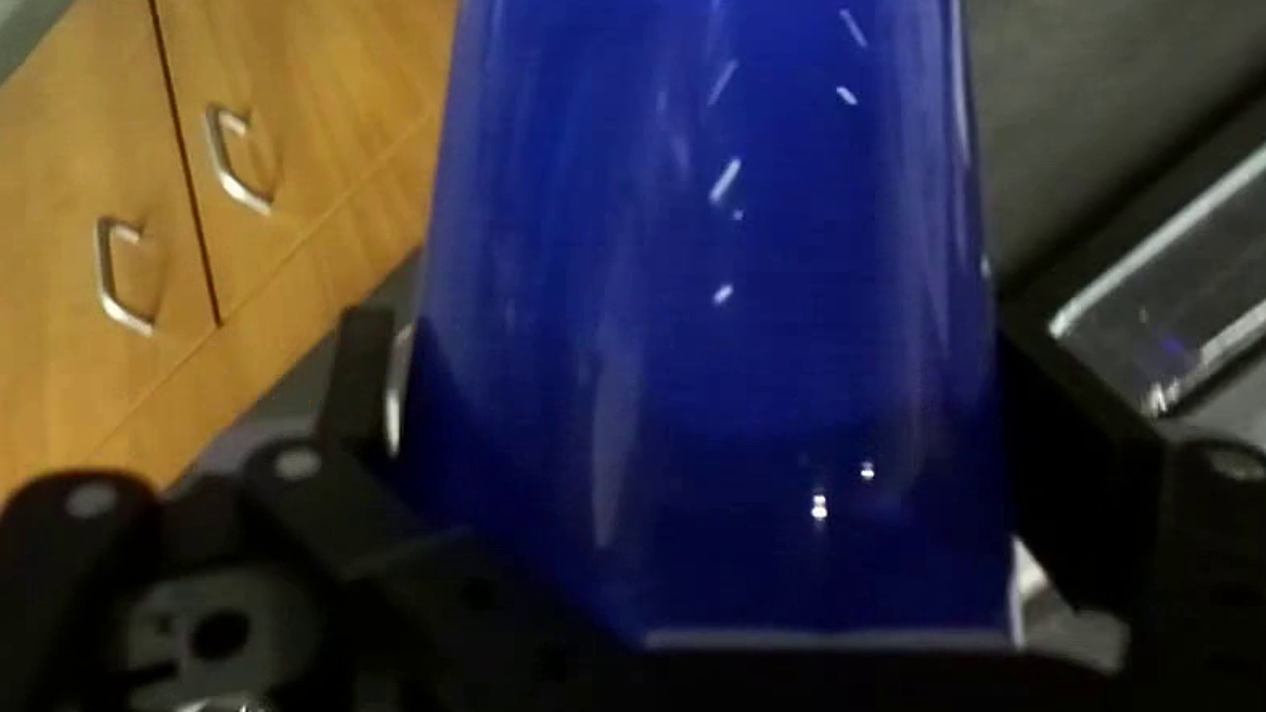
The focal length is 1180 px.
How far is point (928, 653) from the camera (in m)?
0.095
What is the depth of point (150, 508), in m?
0.108
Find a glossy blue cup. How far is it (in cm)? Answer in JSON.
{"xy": [702, 423], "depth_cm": 11.9}
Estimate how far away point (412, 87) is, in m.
0.623
